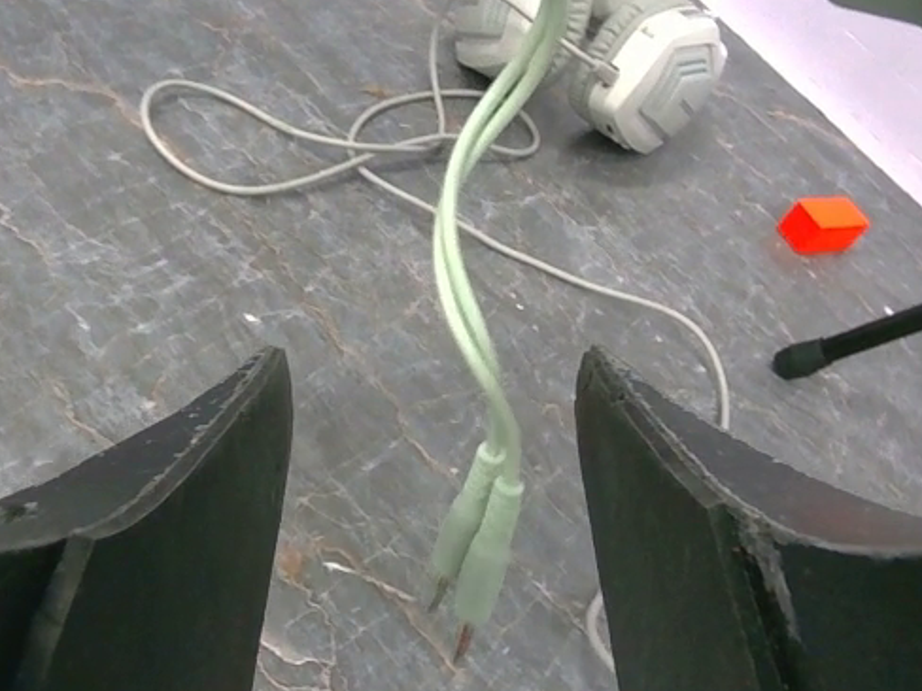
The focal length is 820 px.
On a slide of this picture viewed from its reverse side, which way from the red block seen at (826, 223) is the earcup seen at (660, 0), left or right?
right
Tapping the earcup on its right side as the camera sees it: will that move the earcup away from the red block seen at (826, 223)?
yes
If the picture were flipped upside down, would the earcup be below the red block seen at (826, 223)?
yes
